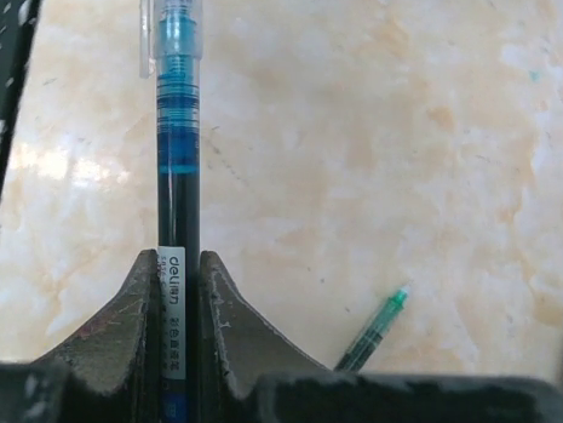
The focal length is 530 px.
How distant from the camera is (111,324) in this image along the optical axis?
9.0cm

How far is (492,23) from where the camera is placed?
0.973ft

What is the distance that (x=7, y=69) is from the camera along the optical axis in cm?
22.7

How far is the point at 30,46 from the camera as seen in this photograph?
0.233 m

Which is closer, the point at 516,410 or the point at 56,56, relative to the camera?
the point at 516,410

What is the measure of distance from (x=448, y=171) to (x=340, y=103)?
0.215 feet

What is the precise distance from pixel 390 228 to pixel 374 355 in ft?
0.204

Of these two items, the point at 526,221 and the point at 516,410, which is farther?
the point at 526,221

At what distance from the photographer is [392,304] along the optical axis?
0.860ft

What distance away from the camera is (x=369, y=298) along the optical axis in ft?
0.876

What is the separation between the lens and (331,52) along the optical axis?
0.271m

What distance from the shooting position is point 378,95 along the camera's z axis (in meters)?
0.276

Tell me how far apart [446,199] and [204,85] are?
0.135m

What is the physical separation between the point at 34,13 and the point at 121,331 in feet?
0.684

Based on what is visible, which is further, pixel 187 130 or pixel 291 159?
pixel 291 159

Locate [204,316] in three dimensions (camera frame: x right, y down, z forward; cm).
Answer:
(-1.5, 2.1, 10.2)

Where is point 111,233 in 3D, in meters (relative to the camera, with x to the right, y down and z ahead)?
(-0.079, 0.010, 0.236)
